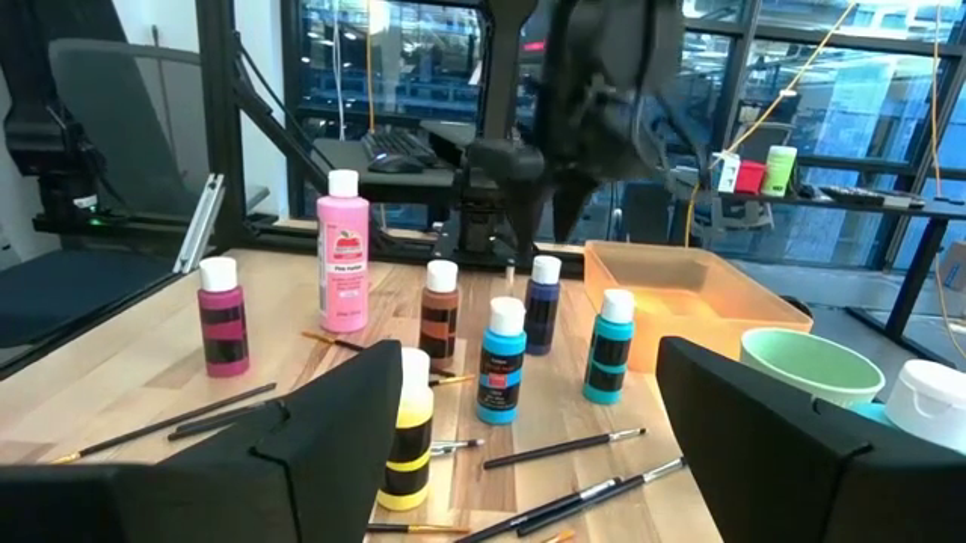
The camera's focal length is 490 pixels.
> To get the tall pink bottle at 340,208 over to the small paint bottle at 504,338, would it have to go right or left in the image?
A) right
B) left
A)
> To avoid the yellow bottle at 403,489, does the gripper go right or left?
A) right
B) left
A)
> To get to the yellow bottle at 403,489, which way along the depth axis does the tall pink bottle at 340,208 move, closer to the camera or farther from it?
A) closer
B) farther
A)
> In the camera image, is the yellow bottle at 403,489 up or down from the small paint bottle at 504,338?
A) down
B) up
A)
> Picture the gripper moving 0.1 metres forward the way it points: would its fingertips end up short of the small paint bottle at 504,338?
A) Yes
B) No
A)
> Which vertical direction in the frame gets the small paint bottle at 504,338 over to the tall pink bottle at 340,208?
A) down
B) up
B)
